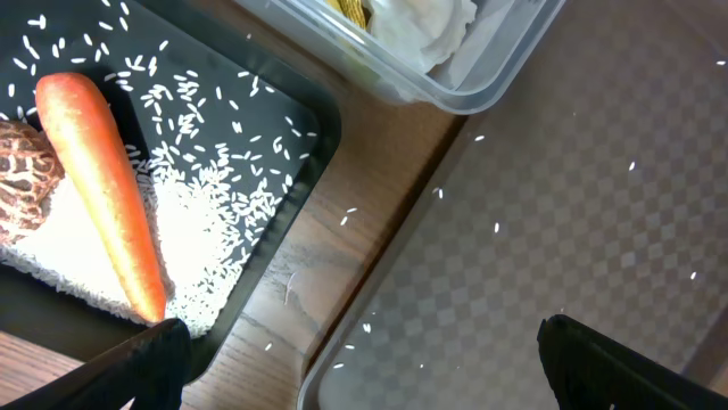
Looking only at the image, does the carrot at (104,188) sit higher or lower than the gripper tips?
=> Higher.
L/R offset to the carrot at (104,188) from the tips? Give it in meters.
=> Left by 0.137 meters.
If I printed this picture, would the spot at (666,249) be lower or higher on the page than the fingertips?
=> Higher.
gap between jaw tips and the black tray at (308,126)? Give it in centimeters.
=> 16.1 centimeters.
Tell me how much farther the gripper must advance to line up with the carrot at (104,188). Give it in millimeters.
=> 105 millimeters.
